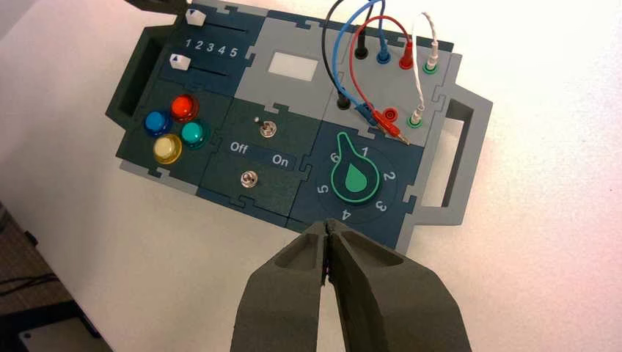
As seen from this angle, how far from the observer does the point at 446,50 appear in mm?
298

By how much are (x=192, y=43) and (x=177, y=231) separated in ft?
0.759

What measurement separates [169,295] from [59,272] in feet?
0.565

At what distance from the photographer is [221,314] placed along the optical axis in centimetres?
37.2

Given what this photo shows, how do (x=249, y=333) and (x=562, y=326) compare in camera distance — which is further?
(x=562, y=326)

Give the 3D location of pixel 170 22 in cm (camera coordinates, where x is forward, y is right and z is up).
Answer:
(47.5, -20.8, 23.9)

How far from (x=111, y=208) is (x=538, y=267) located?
526 mm

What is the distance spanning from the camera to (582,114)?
1.128 feet

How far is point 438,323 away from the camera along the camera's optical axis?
0.230 feet

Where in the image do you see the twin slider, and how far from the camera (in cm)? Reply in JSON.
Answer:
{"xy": [176, 61], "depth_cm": 33.7}

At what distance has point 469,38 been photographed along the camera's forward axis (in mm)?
384

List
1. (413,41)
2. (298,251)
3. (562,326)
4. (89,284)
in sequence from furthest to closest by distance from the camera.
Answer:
1. (89,284)
2. (562,326)
3. (413,41)
4. (298,251)

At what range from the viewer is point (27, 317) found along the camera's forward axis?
541mm

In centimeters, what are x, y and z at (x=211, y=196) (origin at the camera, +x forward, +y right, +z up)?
(31.2, -9.5, -1.8)

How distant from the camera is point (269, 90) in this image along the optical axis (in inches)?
12.74

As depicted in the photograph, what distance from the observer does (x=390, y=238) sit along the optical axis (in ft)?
0.892

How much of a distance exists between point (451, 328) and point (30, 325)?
0.722 metres

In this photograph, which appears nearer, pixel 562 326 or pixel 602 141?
pixel 562 326
